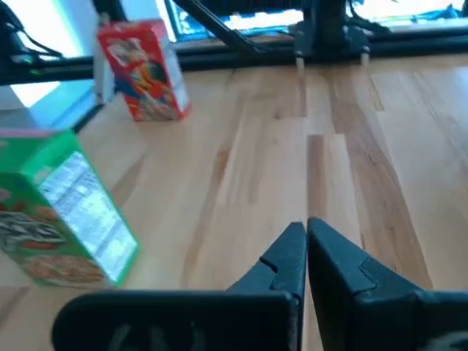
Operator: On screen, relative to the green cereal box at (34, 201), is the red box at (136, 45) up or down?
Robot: up
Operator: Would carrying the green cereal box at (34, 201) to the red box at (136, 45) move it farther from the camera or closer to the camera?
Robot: farther
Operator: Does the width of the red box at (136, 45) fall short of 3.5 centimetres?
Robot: nope
